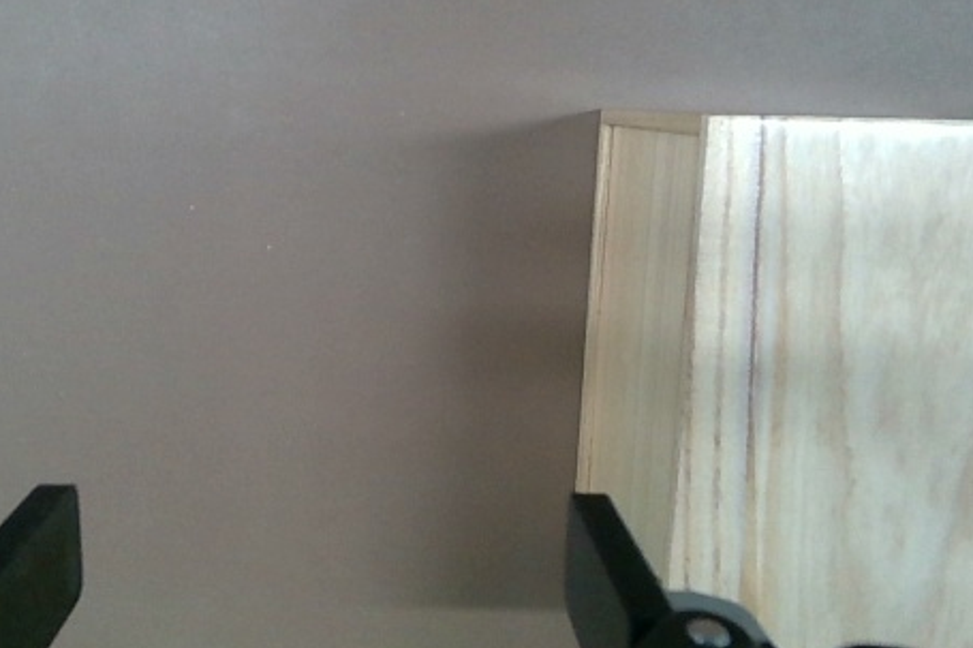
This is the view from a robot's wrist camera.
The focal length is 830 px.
[request] Is the gripper more to the left than the box near (820, 390) is?
[reply] yes
[request] How far forward, along the gripper's axis, is the box near (820, 390) from the tips of the jaws?
[reply] 26.7 centimeters
